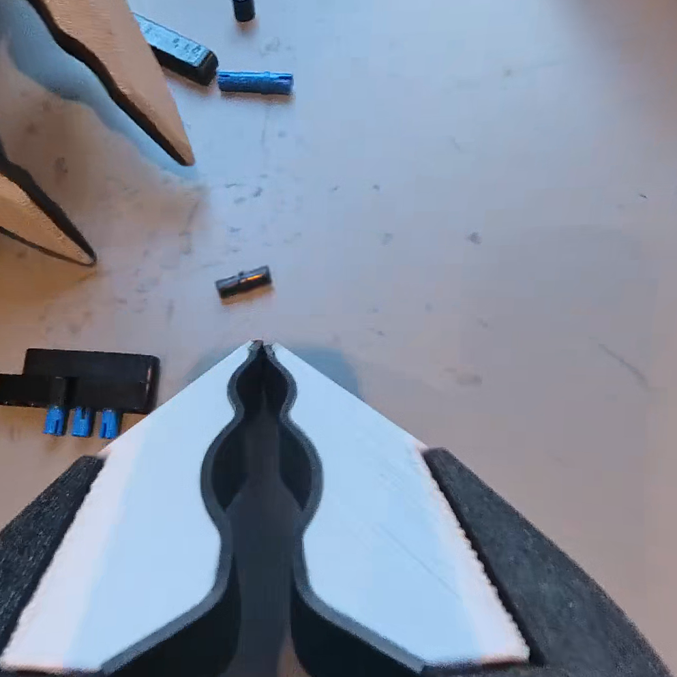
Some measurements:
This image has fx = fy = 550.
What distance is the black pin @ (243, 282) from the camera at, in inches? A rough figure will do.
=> 6
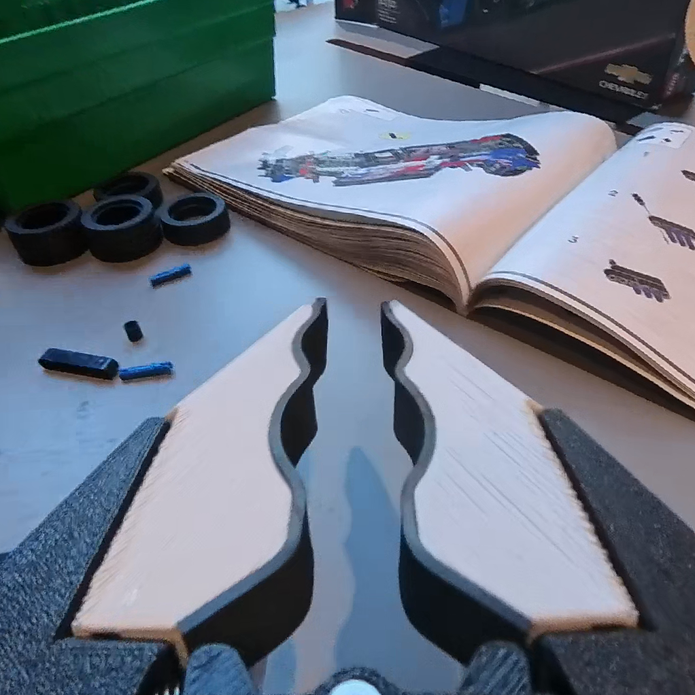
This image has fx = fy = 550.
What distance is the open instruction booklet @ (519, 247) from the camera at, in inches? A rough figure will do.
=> 11
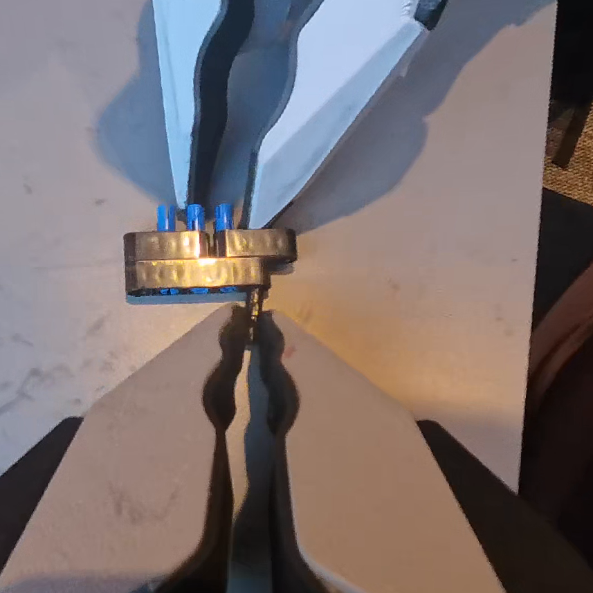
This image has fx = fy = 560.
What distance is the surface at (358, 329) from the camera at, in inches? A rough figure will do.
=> 6
